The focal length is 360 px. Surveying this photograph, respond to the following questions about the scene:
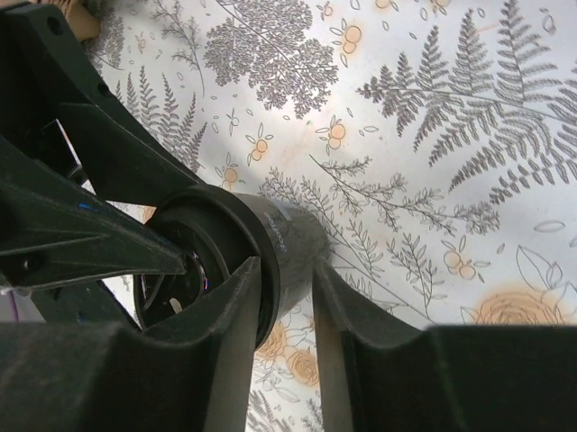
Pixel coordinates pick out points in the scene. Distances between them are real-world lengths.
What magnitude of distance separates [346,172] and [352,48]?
0.255ft

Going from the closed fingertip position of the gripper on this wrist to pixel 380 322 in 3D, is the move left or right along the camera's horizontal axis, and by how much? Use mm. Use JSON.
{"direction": "right", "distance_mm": 22}

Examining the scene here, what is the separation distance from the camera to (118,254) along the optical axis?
0.161 meters

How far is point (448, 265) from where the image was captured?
20.5cm

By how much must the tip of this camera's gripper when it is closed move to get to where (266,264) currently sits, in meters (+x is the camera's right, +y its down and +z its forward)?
(-0.008, 0.000, 0.003)

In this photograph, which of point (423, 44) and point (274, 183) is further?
point (274, 183)

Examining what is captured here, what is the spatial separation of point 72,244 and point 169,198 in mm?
48

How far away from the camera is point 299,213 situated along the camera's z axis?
22.1 centimetres

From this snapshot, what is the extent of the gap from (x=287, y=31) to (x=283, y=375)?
0.254 metres

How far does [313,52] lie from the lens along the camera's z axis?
235 mm

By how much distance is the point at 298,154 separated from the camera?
248 millimetres

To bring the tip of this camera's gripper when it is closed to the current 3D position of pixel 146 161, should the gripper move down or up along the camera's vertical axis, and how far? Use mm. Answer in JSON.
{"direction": "up", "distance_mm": 50}

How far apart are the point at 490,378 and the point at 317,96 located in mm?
228

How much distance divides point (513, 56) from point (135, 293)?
230mm

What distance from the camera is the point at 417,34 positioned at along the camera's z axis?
7.94 inches

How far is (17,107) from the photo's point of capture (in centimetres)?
15.9

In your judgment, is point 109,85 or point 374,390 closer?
point 374,390

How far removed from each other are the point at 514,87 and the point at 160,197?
0.198 m

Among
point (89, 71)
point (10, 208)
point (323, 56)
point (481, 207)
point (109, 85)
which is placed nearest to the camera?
point (10, 208)

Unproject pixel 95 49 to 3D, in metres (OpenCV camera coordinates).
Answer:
(-0.197, -0.174, 0.355)

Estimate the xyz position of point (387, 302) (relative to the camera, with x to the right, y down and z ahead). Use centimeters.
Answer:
(6.3, 5.3, 22.6)

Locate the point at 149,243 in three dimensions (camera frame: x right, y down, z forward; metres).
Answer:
(-0.061, 0.010, 0.155)

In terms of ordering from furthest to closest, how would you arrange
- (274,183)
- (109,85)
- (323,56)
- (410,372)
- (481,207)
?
1. (109,85)
2. (274,183)
3. (323,56)
4. (481,207)
5. (410,372)

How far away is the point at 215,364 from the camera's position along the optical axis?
2.39 inches

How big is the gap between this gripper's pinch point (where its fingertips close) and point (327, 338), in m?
0.064

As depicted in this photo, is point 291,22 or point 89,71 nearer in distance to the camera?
point 89,71

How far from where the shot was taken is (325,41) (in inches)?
9.06
